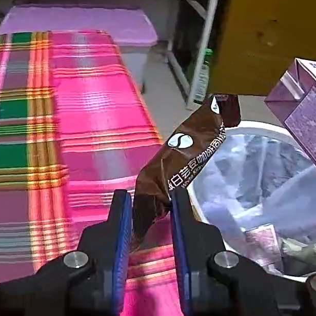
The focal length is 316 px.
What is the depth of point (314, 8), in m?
1.223
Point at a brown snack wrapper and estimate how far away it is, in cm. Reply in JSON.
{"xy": [182, 158], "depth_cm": 12.9}
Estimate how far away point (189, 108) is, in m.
1.285
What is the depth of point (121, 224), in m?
0.092
